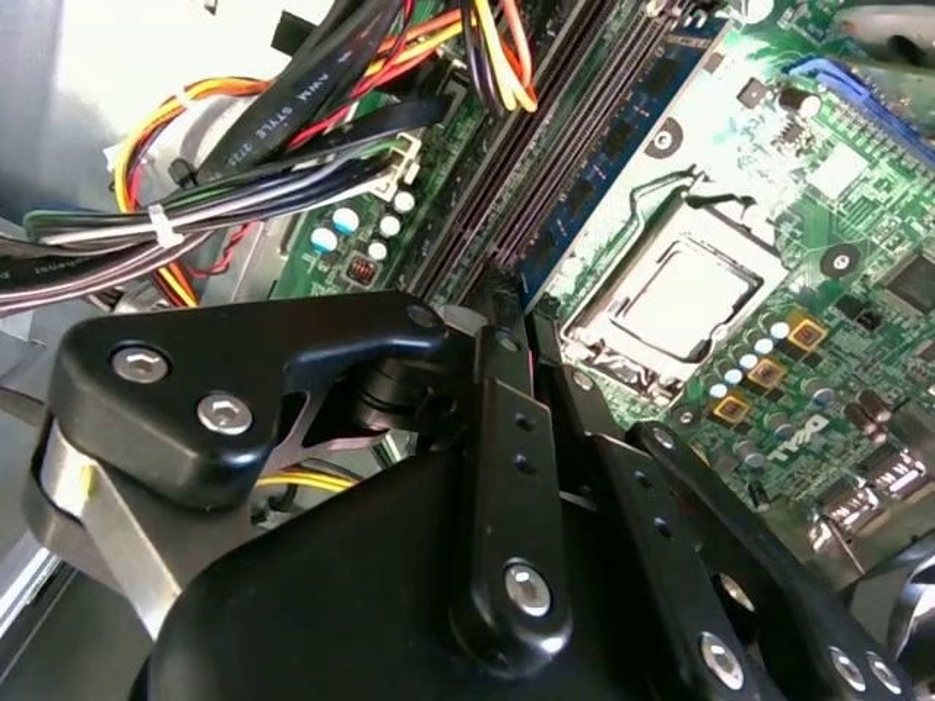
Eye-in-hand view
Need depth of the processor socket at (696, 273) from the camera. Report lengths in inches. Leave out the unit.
7.2
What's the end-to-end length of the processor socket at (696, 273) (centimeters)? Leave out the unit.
6.5
